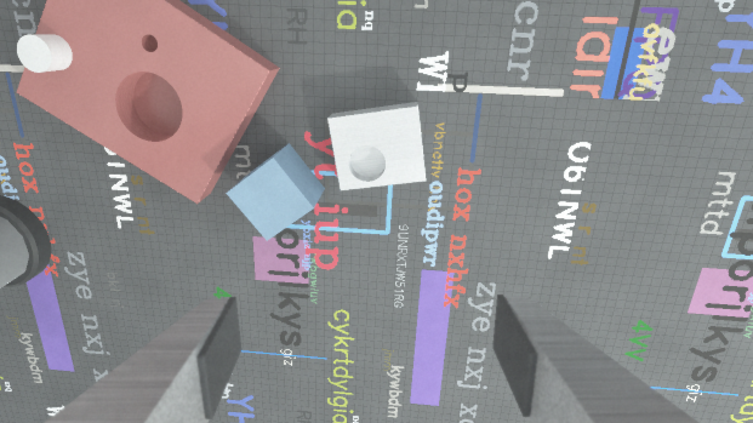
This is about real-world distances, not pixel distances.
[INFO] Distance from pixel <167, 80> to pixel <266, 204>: 12cm
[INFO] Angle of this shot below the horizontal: 69 degrees
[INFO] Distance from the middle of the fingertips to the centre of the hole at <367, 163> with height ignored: 3cm
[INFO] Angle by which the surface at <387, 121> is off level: 0 degrees
